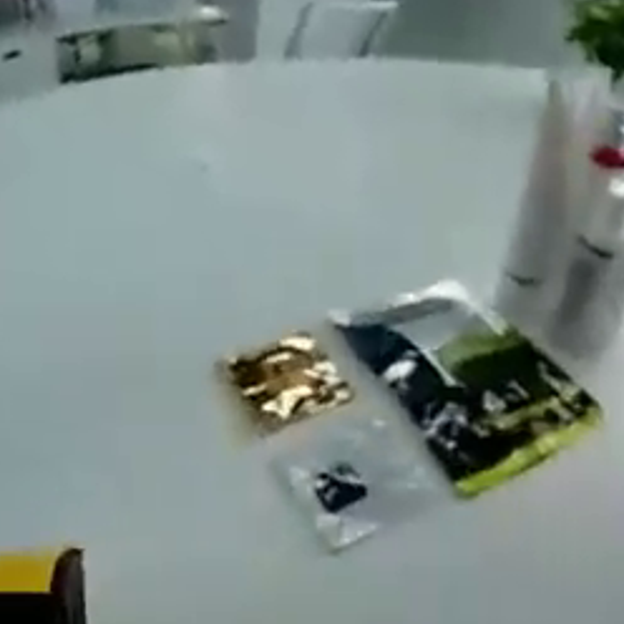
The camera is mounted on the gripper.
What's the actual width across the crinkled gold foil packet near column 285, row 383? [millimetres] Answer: 61 mm
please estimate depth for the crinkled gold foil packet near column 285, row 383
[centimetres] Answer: 31 cm
